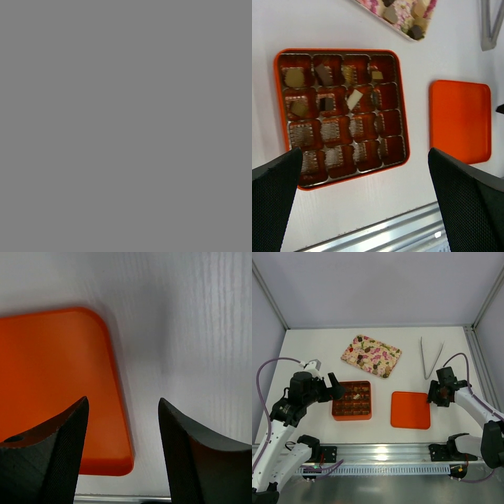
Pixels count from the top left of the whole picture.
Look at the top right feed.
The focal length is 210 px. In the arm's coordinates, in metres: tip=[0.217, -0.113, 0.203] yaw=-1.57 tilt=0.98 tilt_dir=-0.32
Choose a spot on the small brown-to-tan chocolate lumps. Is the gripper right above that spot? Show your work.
Small brown-to-tan chocolate lumps: pixel (355, 99)
Spot straight below the gripper: (315, 142)
Offset right in the image: about 0.058 m
Offset up in the image: about 0.068 m
Image right, in the arm's axes = (cos(yaw), sin(yaw)) = (cos(-1.57), sin(-1.57)) = (0.001, -1.000)
Image up, in the arm's axes = (-sin(yaw), cos(yaw)) = (1.000, 0.001)
Move = offset right * image right + offset up * image up = 0.058 * (0.001, -1.000) + 0.068 * (1.000, 0.001) = (0.068, -0.058) m
Goal = tip + move = (0.217, -0.113) + (0.068, -0.058) = (0.285, -0.171) m
Distance to move = sqrt(0.068^2 + (-0.058)^2) = 0.089 m
Lined up (within 0.02 m)? 0.089 >= 0.02, so no
